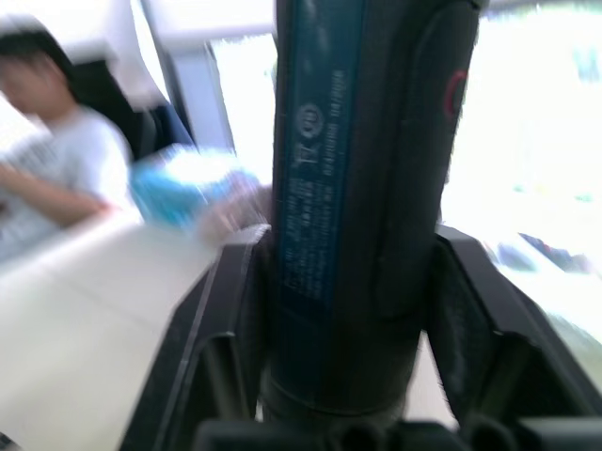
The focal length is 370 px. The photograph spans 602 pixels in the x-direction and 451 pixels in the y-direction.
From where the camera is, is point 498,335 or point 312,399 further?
point 312,399

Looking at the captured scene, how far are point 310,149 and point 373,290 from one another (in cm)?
2.8

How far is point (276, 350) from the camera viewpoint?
0.257ft

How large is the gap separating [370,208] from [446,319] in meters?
0.03

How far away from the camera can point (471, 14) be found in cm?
5.6

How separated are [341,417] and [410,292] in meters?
0.03

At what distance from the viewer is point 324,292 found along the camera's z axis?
0.225 ft

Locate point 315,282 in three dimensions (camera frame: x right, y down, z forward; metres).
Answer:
(0.003, 0.011, 0.069)

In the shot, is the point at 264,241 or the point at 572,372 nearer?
the point at 572,372

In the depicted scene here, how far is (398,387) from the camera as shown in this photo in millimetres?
81

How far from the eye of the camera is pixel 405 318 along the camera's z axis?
7.4cm

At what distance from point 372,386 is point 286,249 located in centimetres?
3.5

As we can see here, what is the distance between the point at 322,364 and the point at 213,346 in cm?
2.6

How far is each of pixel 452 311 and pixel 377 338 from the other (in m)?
0.01

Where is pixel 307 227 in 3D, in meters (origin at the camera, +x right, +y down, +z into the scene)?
(0.001, 0.001, 0.066)

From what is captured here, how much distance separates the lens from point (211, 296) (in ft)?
0.21

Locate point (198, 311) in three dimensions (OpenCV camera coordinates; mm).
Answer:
(-17, 15, 63)

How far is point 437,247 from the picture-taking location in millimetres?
75

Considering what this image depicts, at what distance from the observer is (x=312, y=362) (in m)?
0.07

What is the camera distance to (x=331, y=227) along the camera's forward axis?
0.06m
